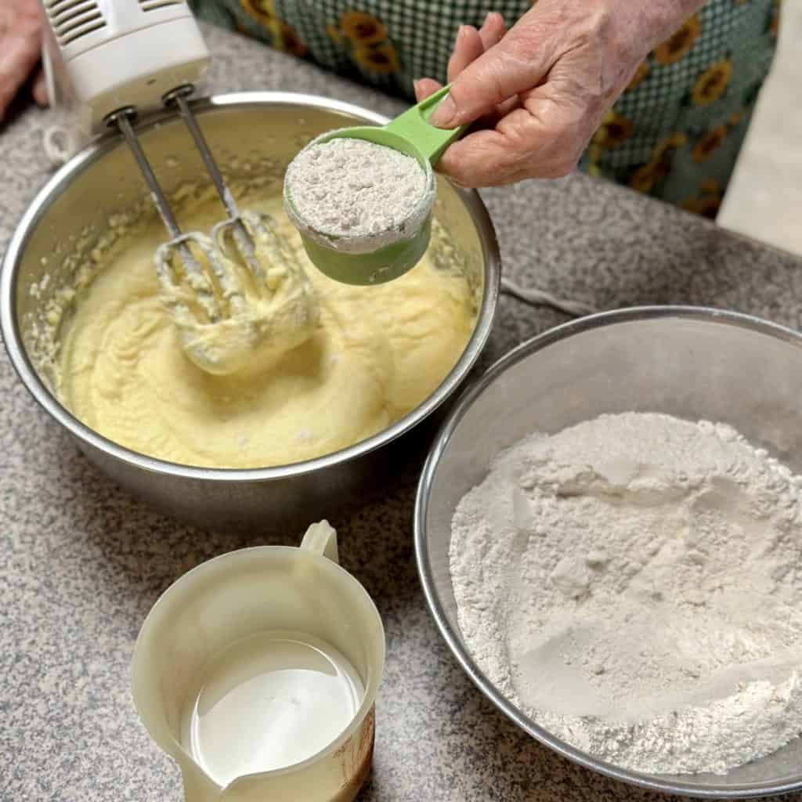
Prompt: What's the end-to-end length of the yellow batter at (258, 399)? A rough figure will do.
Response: 22cm.

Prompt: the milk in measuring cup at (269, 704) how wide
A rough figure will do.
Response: 8cm.

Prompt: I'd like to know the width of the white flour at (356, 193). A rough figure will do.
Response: 7cm.

